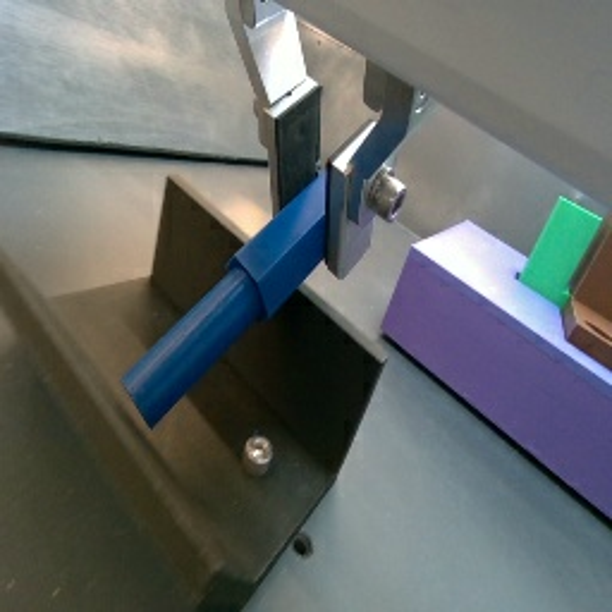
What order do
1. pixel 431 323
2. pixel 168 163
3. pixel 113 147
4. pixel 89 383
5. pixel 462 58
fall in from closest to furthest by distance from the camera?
pixel 462 58, pixel 89 383, pixel 431 323, pixel 113 147, pixel 168 163

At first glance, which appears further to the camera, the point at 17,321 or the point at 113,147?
the point at 113,147

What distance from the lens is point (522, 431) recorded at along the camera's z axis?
222 mm

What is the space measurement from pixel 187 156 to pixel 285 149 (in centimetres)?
27.0

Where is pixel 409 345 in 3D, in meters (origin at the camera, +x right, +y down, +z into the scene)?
(0.075, 0.020, 0.252)

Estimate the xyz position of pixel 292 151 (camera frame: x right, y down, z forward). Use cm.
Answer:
(-0.2, -4.3, 14.0)

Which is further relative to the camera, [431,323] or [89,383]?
[431,323]

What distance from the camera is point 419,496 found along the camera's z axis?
0.548ft

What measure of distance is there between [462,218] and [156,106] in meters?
0.39

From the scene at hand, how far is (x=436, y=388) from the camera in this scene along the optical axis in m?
0.24

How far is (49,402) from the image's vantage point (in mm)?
128

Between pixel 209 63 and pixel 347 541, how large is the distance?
40.7 centimetres

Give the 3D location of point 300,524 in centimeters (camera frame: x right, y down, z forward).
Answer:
(0.0, 5.5, 12.5)

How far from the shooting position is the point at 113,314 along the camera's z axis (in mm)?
161

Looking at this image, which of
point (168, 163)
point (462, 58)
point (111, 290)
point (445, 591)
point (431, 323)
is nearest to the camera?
point (462, 58)

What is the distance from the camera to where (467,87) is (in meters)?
0.06

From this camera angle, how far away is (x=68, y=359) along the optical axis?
92 millimetres

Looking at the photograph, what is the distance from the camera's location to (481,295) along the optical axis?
0.734 ft

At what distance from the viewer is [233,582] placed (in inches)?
3.34

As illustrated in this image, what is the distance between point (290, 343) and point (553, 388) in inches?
6.37

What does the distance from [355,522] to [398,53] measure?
0.403 feet

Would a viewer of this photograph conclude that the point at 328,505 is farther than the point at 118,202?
No

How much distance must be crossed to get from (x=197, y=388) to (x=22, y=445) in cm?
5.8
